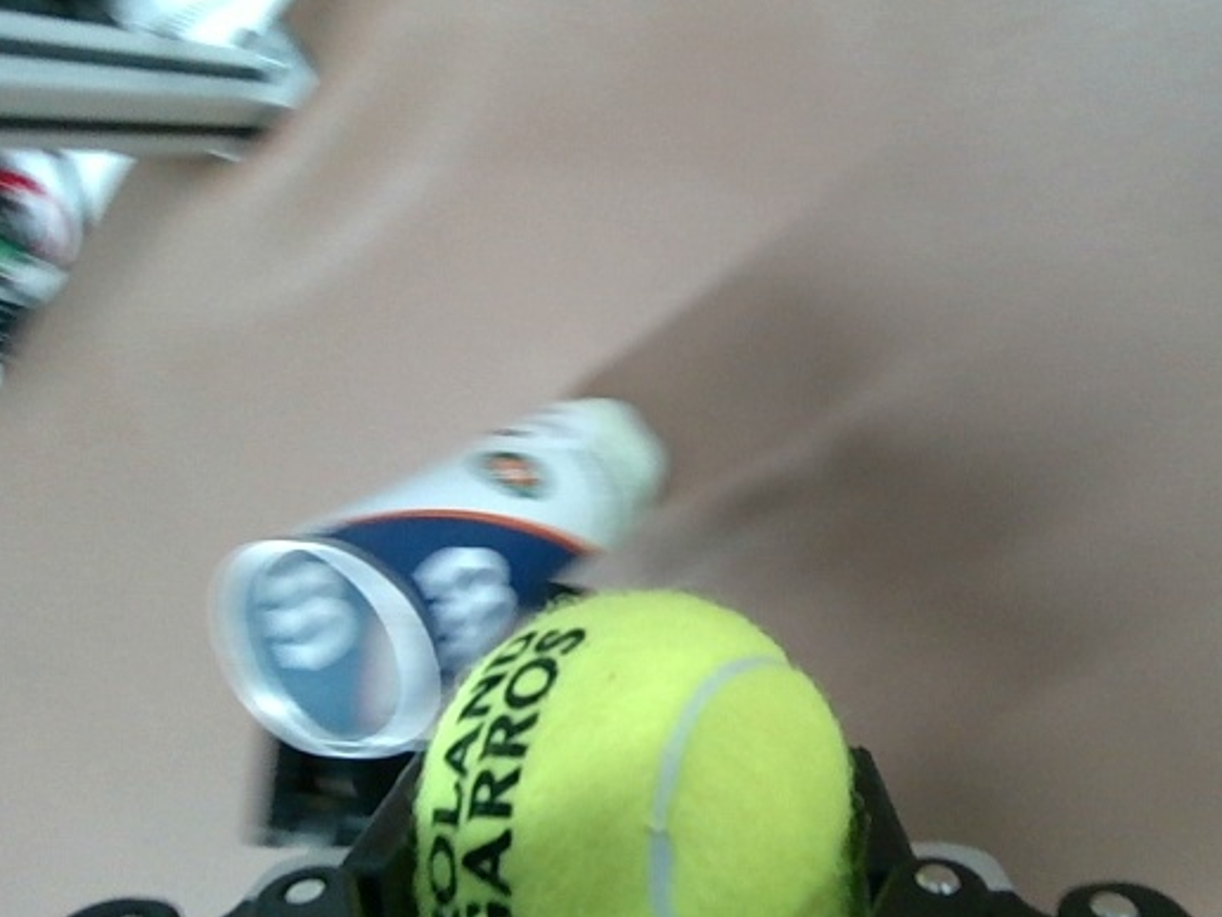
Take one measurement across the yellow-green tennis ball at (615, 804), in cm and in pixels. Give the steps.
Real size: about 6.0 cm
Edge pixels: (417, 804), (851, 804)
Size in the image = 851 - 417 = 434 px
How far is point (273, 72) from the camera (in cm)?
45.9
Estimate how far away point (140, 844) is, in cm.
71.0
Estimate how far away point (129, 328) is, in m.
0.550
